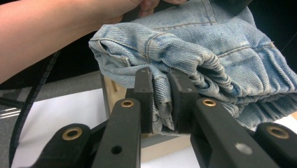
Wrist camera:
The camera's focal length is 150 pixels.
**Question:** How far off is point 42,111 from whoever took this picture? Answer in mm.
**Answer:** 304 millimetres

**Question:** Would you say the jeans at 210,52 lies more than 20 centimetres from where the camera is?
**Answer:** Nope

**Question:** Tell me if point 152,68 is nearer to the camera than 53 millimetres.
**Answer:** Nope

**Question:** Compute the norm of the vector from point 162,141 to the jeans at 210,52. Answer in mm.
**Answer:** 120 millimetres

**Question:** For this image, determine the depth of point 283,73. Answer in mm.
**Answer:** 114 millimetres

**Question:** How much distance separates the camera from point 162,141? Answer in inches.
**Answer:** 7.0 inches

